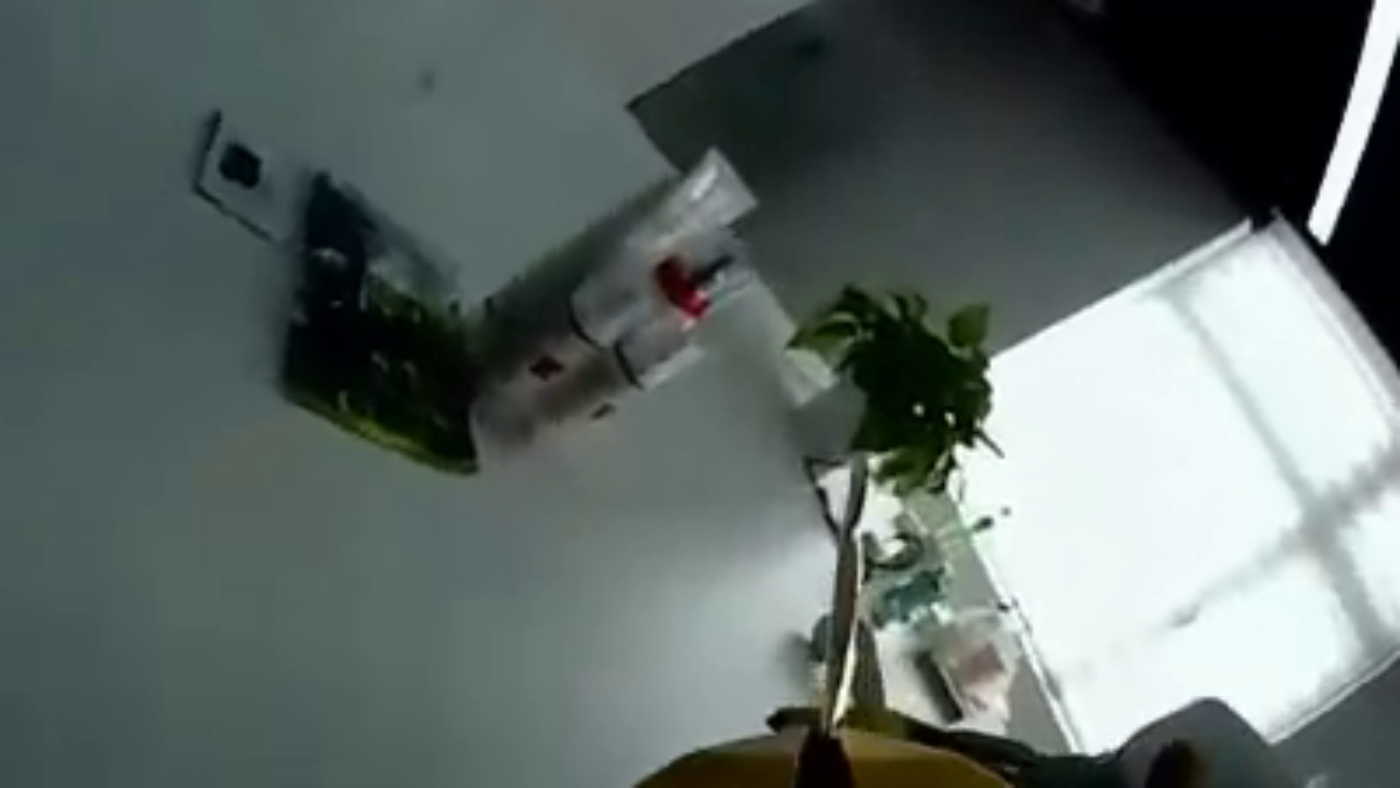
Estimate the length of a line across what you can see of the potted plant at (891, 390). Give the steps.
Physical span ≈ 26.8 cm
Opposite edges: (831, 390), (988, 390)
Apparent span = 988 - 831 = 157 px
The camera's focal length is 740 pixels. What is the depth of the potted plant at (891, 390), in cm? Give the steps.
Distance from the camera = focal length × physical span / apparent span = 740 × 26.8 / 157 = 126.3 cm
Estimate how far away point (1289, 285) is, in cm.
247.6
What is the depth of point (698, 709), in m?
0.434
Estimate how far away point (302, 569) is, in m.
0.210
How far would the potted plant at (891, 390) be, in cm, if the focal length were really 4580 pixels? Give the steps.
Distance from the camera = focal length × physical span / apparent span = 4580 × 26.8 / 157 = 781.8 cm
